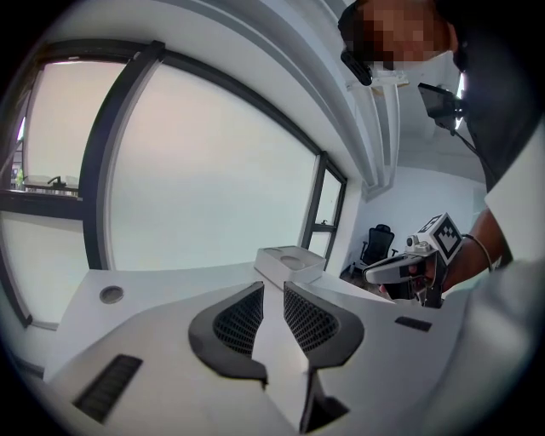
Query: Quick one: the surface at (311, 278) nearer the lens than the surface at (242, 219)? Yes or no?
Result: yes
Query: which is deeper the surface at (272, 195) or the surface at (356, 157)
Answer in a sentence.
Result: Out of the surface at (272, 195) and the surface at (356, 157), the one further from the camera is the surface at (356, 157).
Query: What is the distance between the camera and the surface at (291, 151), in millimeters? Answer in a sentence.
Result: The camera is separated from the surface at (291, 151) by 1105 mm.
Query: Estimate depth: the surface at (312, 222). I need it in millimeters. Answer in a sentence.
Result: The surface at (312, 222) lies at roughly 1444 mm from the camera.
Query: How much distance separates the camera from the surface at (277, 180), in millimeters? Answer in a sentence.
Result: The range from the camera to the surface at (277, 180) is 1060 mm.
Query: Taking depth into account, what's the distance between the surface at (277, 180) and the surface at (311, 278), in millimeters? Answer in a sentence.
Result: The direct distance between the surface at (277, 180) and the surface at (311, 278) works out to 827 mm.
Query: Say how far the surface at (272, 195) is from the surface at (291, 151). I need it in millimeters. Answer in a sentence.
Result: A string stretched from the surface at (272, 195) to the surface at (291, 151) would measure 467 mm.
